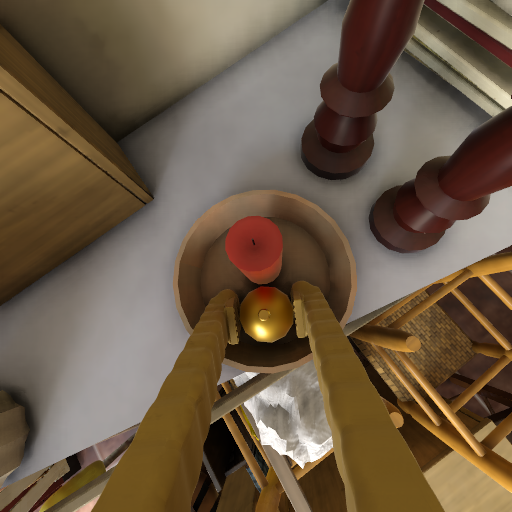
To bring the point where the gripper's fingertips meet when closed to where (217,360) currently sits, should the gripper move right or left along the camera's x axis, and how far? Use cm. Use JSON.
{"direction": "left", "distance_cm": 3.3}

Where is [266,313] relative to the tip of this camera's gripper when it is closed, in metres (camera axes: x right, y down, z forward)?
(-0.001, -0.003, -0.035)

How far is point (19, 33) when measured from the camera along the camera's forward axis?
0.645 ft

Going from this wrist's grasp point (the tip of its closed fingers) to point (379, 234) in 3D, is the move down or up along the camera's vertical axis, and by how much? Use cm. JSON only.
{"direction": "up", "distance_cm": 7.2}

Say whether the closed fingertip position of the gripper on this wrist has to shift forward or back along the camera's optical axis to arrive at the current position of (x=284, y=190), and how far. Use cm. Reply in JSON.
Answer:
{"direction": "forward", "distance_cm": 5.4}

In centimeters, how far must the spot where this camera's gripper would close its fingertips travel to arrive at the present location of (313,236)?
9.4

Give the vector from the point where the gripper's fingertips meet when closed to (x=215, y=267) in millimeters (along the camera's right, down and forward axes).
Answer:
(-54, -36, 37)

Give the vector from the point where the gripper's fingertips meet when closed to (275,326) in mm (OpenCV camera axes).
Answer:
(7, 10, -28)

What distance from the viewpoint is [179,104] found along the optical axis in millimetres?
323

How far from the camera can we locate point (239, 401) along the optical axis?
254mm

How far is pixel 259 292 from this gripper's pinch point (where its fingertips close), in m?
0.023

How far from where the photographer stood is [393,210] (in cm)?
23.7

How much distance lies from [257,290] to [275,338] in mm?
44

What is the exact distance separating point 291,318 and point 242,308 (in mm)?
44

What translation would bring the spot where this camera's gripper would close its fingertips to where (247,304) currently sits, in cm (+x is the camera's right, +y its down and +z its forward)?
(-1.7, -0.7, -1.9)

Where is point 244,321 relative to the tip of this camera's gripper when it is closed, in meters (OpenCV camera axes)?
(-0.019, 0.008, -0.019)

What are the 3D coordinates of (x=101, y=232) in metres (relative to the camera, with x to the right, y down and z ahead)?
(-0.184, -0.028, 0.286)

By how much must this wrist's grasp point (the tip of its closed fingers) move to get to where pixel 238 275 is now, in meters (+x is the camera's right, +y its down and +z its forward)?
(-0.028, -0.028, 0.033)

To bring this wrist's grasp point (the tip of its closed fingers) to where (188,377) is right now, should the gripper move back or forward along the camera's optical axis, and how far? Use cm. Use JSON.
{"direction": "back", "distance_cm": 12.0}

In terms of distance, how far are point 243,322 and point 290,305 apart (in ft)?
0.146
